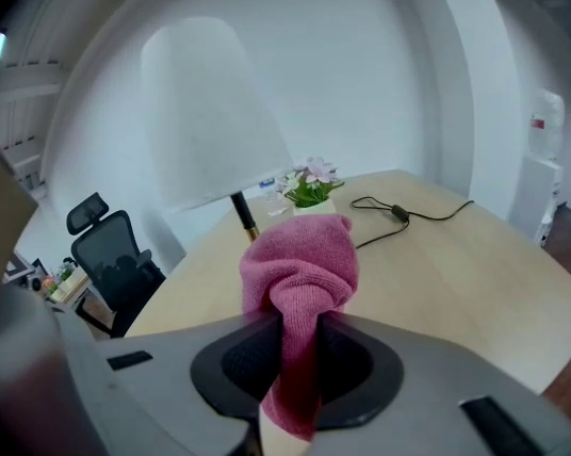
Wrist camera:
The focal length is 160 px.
As the crow flies, the pink cloth at column 298, row 261 to the spot at pixel column 245, row 196 is 0.97 meters.
From where the picture was taken, the pink cloth at column 298, row 261 is about 0.10 meters away.
The spot at pixel column 388, row 153 has a depth from the camera of 0.75 meters.
Looking at the spot at pixel column 295, row 323 and the spot at pixel column 343, row 95, the one further back is the spot at pixel column 343, row 95.
